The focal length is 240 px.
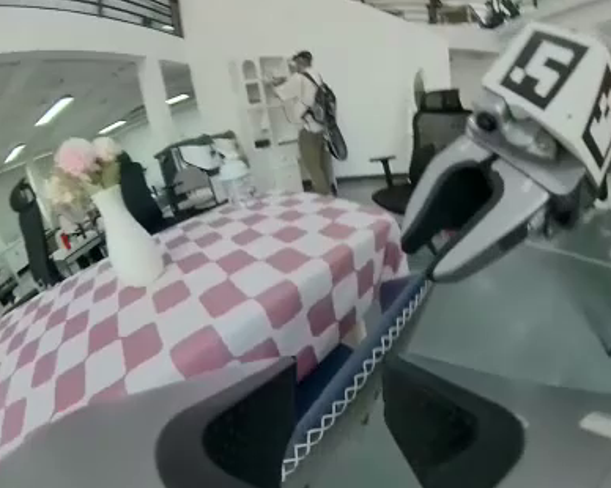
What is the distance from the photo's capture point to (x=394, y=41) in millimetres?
2529

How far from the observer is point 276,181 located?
2.910 m

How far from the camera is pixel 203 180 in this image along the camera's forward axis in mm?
2634

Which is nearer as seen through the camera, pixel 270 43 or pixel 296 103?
pixel 296 103

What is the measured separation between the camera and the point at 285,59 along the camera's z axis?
107.29 inches

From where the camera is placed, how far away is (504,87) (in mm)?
108

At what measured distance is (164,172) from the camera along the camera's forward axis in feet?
8.793

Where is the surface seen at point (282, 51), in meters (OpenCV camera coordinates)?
(-0.381, -2.568, 2.683)

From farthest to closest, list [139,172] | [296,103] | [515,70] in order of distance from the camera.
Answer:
1. [296,103]
2. [139,172]
3. [515,70]

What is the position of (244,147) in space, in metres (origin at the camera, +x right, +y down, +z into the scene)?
(-0.865, -1.342, 3.184)

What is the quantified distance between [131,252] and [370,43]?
368.0 centimetres

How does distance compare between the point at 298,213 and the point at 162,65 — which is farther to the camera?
the point at 162,65

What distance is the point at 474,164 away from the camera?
0.147 m

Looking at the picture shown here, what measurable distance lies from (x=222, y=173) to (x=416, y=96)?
9.890 feet

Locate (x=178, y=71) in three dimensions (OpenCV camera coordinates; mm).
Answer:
(-2181, -2816, 3267)

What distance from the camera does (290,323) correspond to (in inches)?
15.32

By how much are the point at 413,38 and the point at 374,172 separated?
6.790 ft

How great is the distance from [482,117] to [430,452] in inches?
7.66

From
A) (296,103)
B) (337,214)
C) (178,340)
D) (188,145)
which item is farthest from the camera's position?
(188,145)

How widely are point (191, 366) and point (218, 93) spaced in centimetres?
388.8

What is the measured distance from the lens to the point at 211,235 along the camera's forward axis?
0.626 metres

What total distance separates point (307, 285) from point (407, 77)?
356.0 centimetres

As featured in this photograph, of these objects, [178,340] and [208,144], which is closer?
[178,340]
